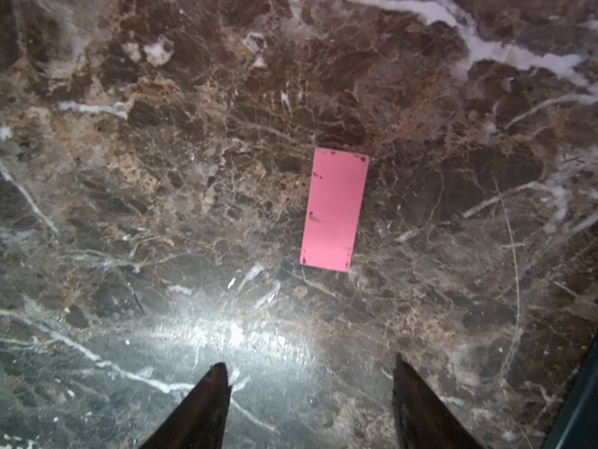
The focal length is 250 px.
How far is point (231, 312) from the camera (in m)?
0.169
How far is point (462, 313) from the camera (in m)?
0.159
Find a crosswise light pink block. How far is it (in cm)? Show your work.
Pixel: (338, 167)
Endpoints: (307, 205), (359, 214)
Size in pixels = √((359 - 307)² + (214 - 205)²) = 53 px
Actual size ≈ 2.8 cm
Depth = focal length · actual size / size in pixels = 250 · 2.8 / 53 = 13.2 cm
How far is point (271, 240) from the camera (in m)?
0.158
